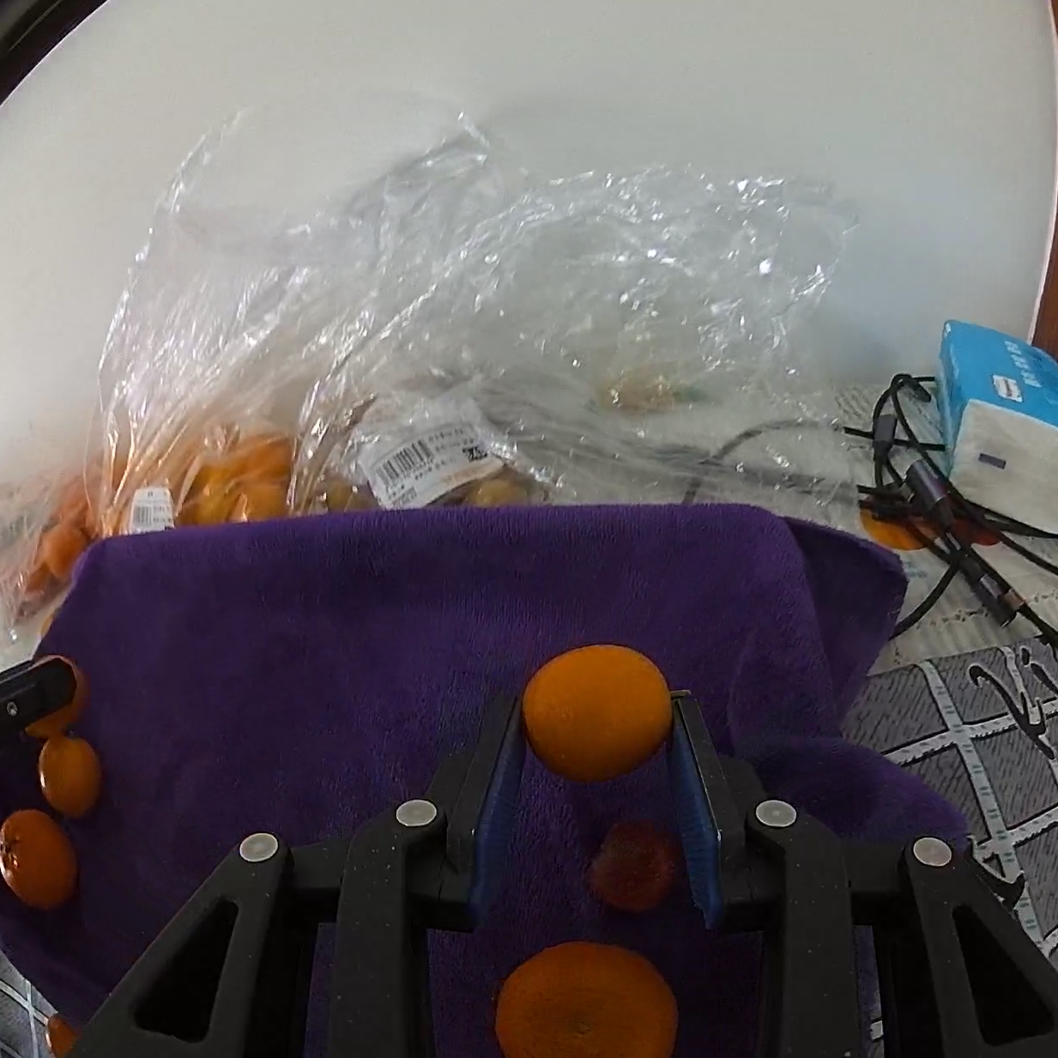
object width the large orange at x=596, y=709	3 centimetres.
farther object (the large orange at x=596, y=709 | the towel)	The towel.
